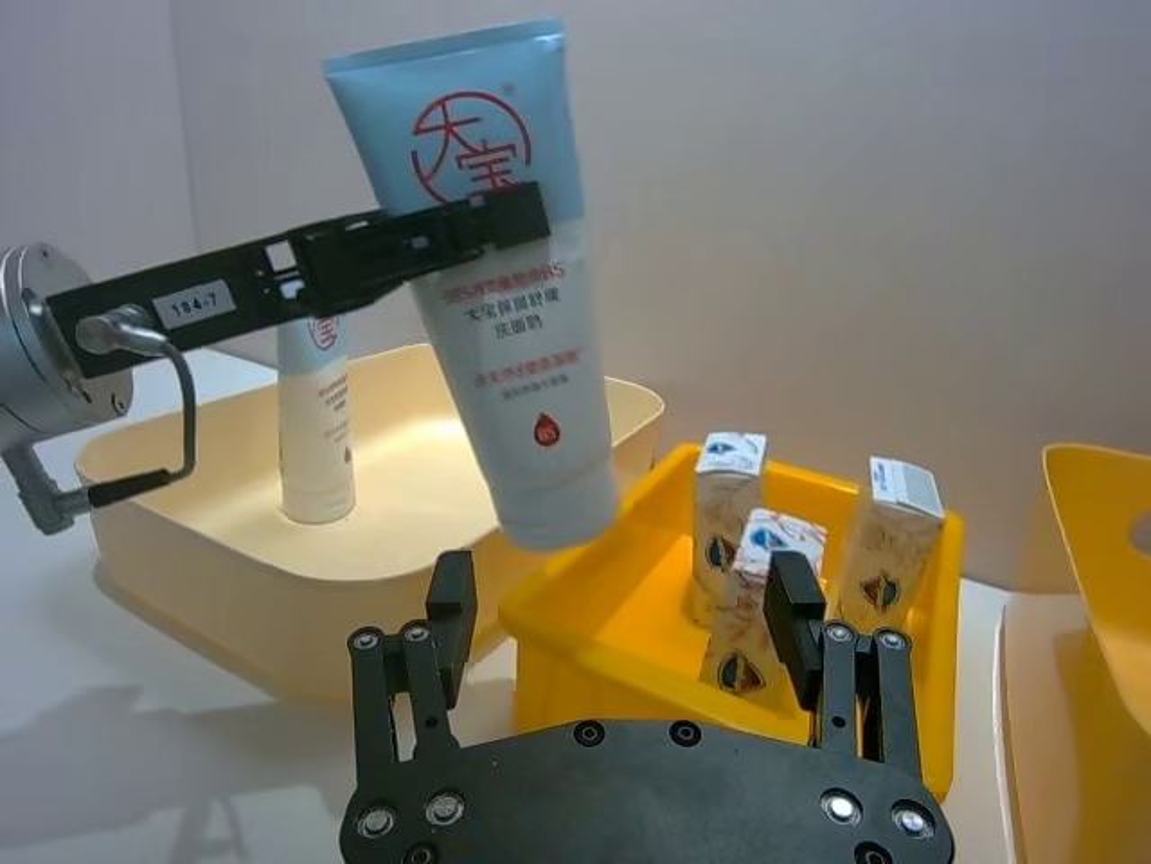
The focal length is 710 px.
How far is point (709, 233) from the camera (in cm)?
51.6
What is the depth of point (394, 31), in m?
0.591
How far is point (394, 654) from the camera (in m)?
0.145
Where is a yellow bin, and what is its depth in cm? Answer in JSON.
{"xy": [624, 575], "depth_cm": 41.5}
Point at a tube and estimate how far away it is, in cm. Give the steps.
Location: (457, 117)
Edges: (442, 39), (536, 549)
Size in pixels = sqrt((536 - 442)^2 + (549 - 39)^2) = 519 px
Actual size: about 17.1 cm
Depth = focal length * actual size / size in pixels = 710 * 17.1 / 519 = 23.4 cm
